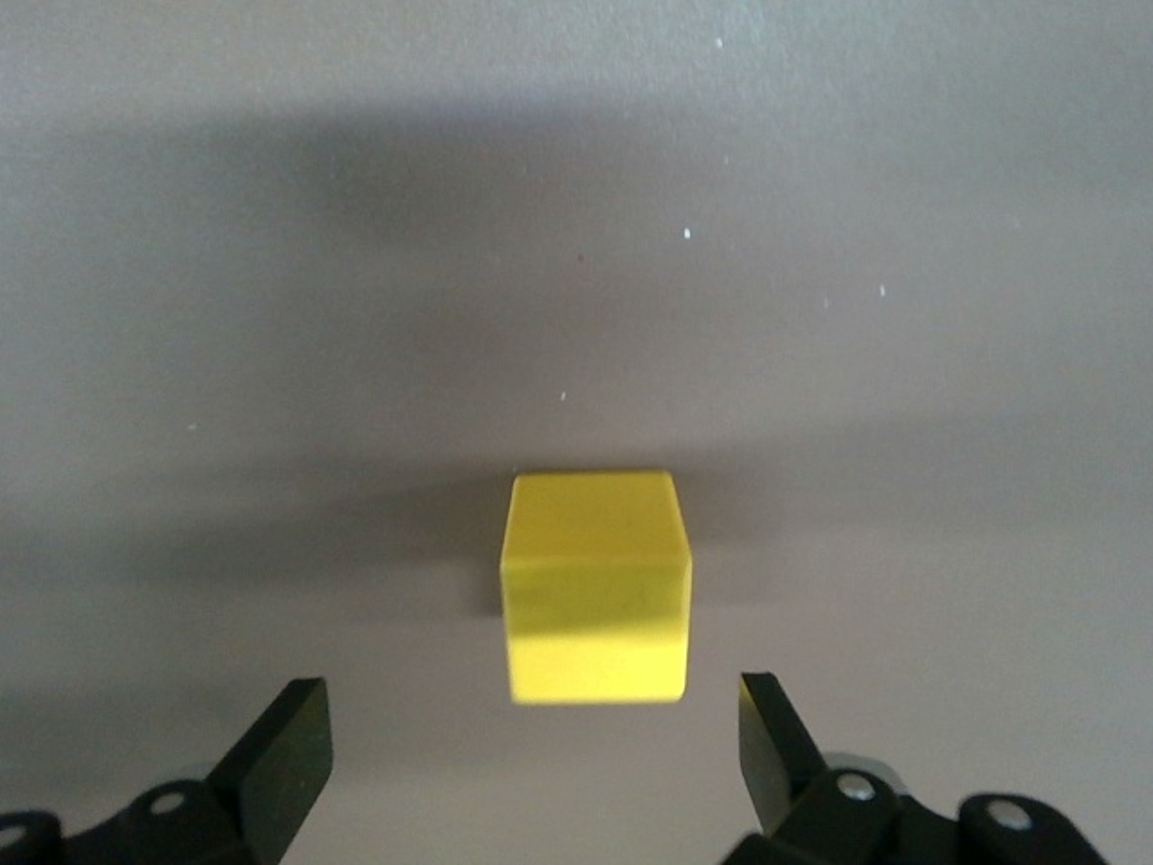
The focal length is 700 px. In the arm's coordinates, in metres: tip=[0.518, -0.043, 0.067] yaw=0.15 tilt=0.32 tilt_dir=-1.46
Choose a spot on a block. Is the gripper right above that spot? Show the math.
Block: at (595, 588)
Spot straight below the gripper: (541, 614)
Gap right in the image ~ 0.015 m
Gap up in the image ~ 0.009 m
Image right, in the arm's axes = (cos(yaw), sin(yaw)) = (cos(0.15), sin(0.15)) = (0.989, 0.149)
Image up, in the arm's axes = (-sin(yaw), cos(yaw)) = (-0.149, 0.989)
Move = gap right * image right + gap up * image up = 0.015 * (0.989, 0.149) + 0.009 * (-0.149, 0.989) = (0.013, 0.011) m
Target = tip + move = (0.518, -0.043) + (0.013, 0.011) = (0.531, -0.032) m
Distance to move = sqrt(0.013**2 + 0.011**2) = 0.017 m
Lined up (within 0.02 m)? 0.017 < 0.02, so yes
